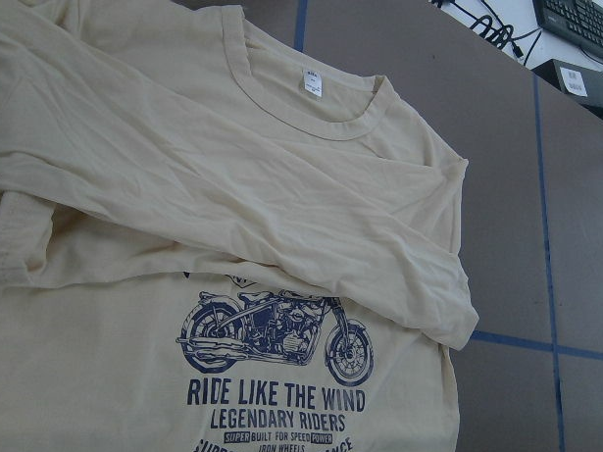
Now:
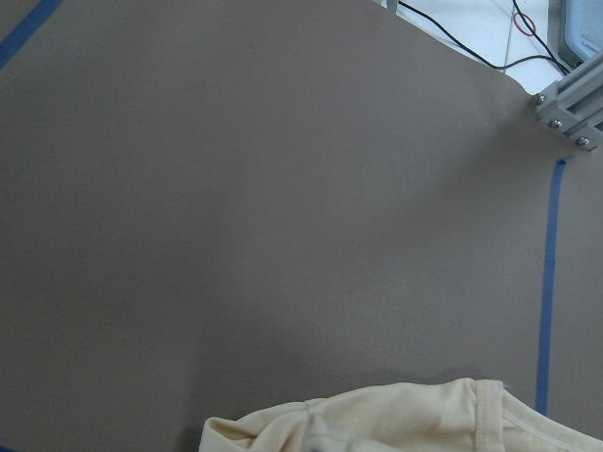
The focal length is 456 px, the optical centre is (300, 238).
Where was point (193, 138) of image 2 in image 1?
out of view
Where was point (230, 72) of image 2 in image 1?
out of view
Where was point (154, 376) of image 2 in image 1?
out of view
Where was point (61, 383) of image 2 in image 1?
out of view
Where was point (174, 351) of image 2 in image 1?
out of view
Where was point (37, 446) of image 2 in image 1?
out of view
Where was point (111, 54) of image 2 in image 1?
out of view
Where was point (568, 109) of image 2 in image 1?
out of view
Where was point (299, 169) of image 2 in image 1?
out of view
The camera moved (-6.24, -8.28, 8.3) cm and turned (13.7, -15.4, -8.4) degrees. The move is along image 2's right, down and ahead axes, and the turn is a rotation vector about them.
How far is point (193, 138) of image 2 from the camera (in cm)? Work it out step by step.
Same point in image 1: out of view, so can't triangulate
Estimated depth ≈ 28.6 cm
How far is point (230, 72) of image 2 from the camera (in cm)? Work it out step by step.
Same point in image 1: out of view, so can't triangulate
Estimated depth ≈ 31.5 cm
